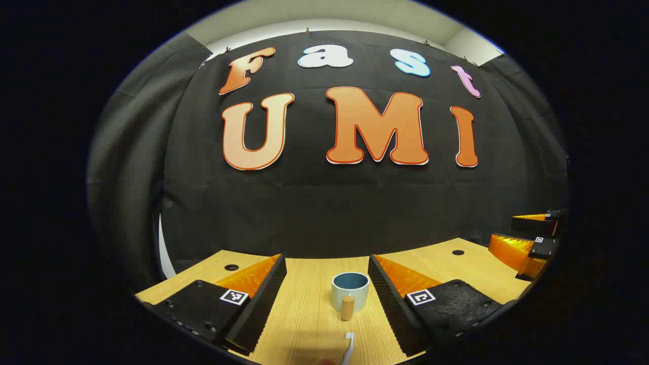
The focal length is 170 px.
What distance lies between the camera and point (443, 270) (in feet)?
1.021

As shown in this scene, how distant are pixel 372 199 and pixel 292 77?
61.7 centimetres

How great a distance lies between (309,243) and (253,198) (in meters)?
0.273

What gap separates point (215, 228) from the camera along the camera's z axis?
560 millimetres

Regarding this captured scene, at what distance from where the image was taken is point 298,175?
0.519 metres

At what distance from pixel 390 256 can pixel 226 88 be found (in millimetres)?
1115

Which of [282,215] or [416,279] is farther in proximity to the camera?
[282,215]

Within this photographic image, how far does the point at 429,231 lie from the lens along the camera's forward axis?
51.7 cm

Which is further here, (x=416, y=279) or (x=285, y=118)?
(x=285, y=118)

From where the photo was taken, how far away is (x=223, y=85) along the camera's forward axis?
1.796ft

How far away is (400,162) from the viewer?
48.2 centimetres

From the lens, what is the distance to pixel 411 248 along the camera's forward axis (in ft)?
1.727

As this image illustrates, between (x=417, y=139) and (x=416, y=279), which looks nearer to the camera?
(x=416, y=279)

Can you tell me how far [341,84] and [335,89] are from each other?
49 mm

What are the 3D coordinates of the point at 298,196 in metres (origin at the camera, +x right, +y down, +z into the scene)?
(-0.087, 0.047, 0.529)

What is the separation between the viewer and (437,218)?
509mm

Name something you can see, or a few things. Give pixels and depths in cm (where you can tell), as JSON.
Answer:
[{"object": "black cloth wall", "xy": [324, 213], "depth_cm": 53.1}, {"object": "white toothbrush", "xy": [348, 356]}, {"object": "wooden desktop", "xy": [309, 314]}, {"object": "pale blue cup", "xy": [350, 291], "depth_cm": 23.4}]

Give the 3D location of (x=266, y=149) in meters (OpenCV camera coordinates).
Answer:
(-0.198, -0.136, 0.518)
